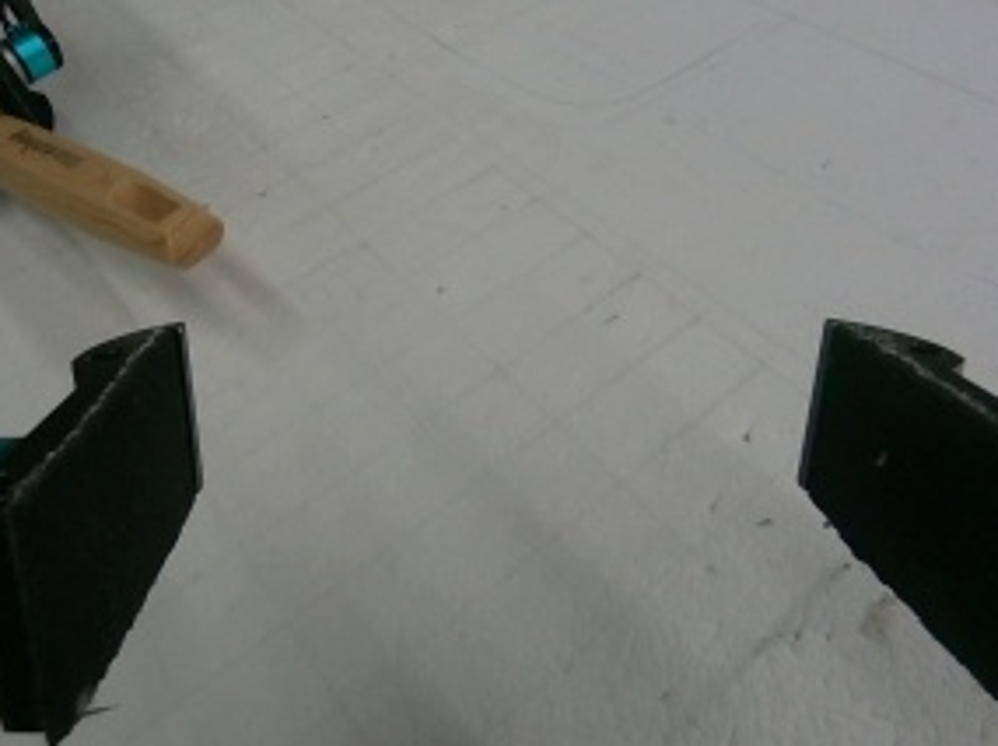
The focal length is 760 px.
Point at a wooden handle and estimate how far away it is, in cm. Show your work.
Position in the image: (57, 173)
Edges: (74, 219), (104, 155)
Apparent size = √((104 − 74)² + (219 − 155)²) = 71 px
True size ≈ 1.9 cm
Depth = focal length × true size / apparent size = 760 × 1.9 / 71 = 20.3 cm
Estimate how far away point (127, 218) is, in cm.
18.9
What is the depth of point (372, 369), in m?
0.188
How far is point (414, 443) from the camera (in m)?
0.174
